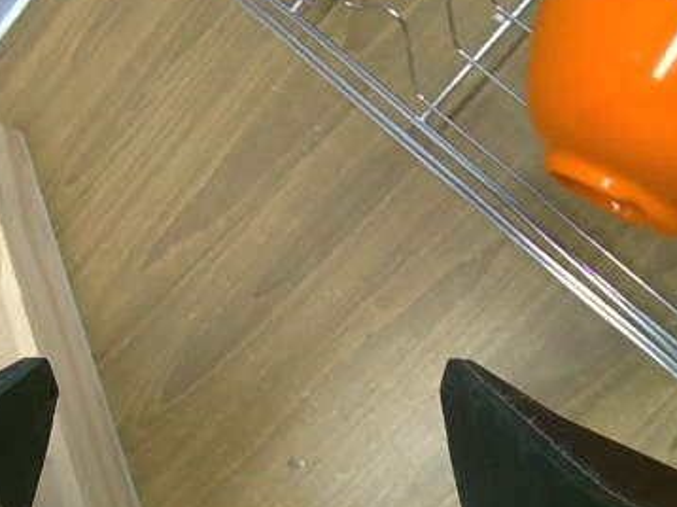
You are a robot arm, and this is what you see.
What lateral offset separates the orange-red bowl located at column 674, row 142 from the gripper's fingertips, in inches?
5.0in right

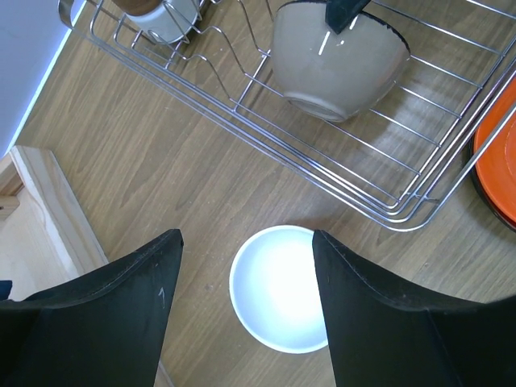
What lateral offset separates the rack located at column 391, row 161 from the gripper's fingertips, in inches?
5.4in right

